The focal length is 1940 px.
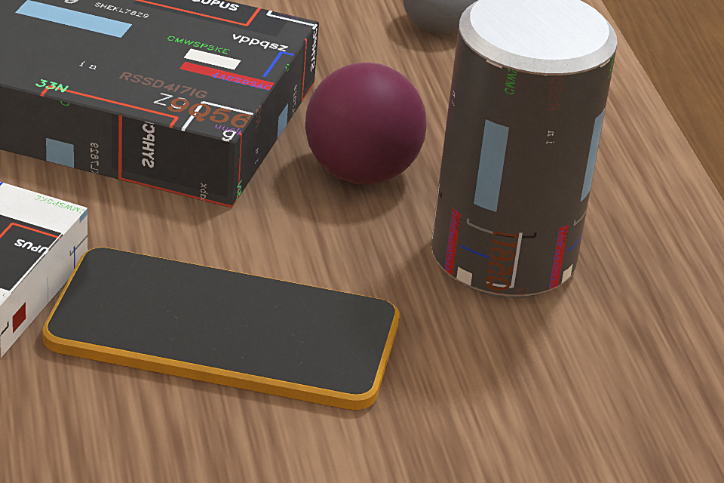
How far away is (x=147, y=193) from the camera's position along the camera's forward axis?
89.3 centimetres

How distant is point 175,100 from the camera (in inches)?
35.04

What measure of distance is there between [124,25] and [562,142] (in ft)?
0.824

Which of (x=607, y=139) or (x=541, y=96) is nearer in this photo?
(x=541, y=96)

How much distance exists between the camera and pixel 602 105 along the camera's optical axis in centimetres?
80.9

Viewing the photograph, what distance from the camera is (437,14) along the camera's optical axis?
100.7cm

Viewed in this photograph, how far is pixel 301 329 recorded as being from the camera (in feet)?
2.654

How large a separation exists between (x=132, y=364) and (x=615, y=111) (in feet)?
1.038

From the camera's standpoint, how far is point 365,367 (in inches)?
31.20

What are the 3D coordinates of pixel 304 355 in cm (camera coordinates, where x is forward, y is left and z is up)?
(79.5, 2.4, -4.7)

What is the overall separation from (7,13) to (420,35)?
0.222 metres

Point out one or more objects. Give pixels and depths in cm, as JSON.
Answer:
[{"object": "phone", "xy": [224, 327], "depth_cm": 80.6}]

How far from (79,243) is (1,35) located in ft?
0.463

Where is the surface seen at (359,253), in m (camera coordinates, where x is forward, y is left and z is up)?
(0.869, 0.001, -0.005)

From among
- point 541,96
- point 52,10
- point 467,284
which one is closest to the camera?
point 541,96

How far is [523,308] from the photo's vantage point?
33.32 inches

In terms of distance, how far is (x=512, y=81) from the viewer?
30.84 inches

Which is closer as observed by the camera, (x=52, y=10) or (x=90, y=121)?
(x=90, y=121)
